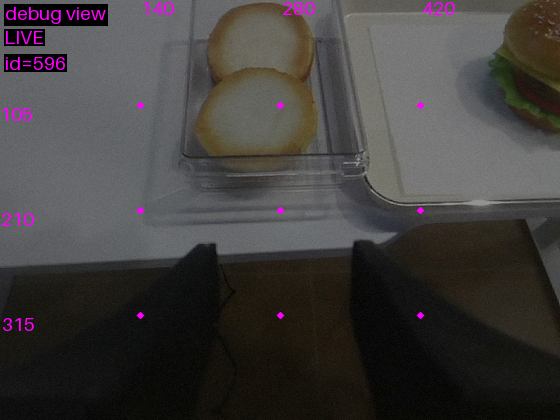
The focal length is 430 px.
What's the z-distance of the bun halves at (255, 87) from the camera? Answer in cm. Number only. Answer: 34.4
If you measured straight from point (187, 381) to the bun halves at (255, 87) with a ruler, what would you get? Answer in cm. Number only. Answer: 28.3
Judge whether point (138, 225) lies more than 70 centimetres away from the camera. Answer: no
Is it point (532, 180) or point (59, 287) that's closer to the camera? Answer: point (532, 180)
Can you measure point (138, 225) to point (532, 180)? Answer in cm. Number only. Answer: 31.6
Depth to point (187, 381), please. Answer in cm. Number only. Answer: 8.8
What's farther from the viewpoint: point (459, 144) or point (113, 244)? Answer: point (459, 144)
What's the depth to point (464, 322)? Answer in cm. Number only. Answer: 7.6
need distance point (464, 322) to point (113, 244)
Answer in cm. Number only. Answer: 28.8
